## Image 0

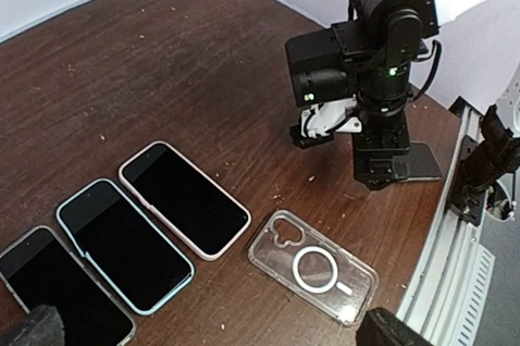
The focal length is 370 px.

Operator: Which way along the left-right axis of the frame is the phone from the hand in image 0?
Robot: left
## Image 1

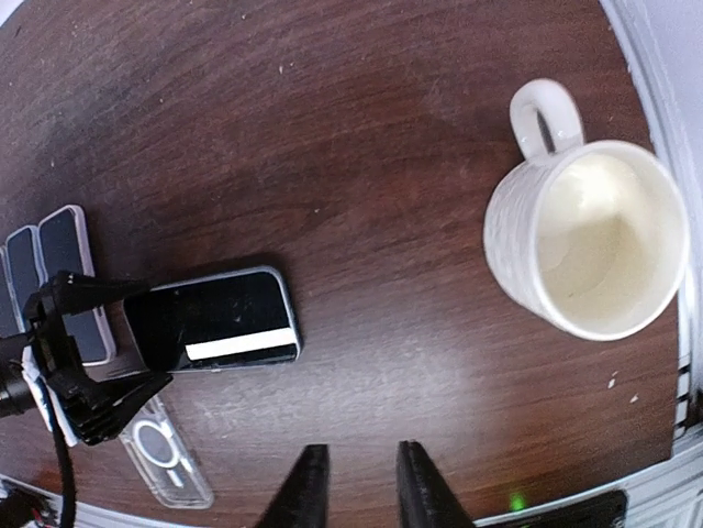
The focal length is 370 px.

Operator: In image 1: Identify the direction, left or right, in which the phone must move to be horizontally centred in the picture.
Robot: right
